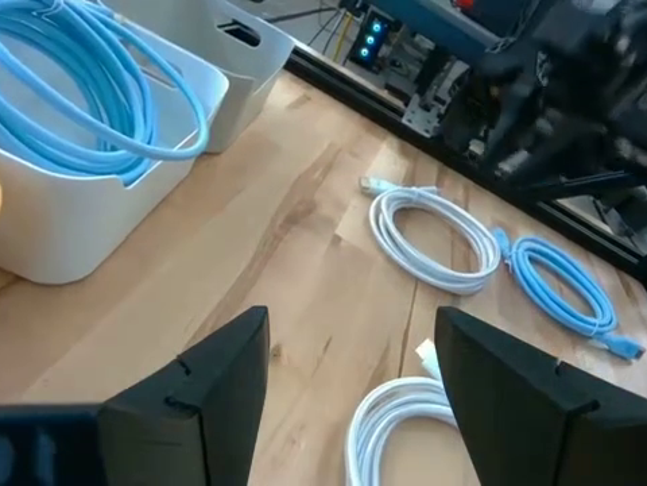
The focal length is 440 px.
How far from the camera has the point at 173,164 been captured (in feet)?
0.96

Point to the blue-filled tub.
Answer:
(82,149)

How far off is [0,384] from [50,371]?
1.9 cm

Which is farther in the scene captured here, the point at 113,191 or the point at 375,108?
the point at 375,108

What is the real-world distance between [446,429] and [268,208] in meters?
0.21

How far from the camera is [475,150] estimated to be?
2.179ft

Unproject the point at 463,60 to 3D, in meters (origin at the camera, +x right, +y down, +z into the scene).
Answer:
(0.290, -0.380, 0.916)

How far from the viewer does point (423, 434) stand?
26.6cm

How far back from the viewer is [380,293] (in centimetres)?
35.2

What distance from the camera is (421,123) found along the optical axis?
667 mm

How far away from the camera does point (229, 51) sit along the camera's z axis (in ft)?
1.61

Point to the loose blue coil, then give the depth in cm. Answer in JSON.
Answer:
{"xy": [565, 281], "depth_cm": 52.6}

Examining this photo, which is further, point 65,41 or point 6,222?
point 65,41

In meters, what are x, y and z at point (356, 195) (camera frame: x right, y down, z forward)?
(0.034, -0.050, 0.457)

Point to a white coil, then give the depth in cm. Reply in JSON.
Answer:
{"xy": [433, 242], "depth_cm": 45.4}

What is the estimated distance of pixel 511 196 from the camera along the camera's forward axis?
2.139 ft

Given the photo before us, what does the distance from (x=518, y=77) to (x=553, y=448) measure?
0.36 m

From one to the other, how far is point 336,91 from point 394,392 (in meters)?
0.49

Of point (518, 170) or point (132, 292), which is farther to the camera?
point (518, 170)

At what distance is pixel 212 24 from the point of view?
0.48 metres
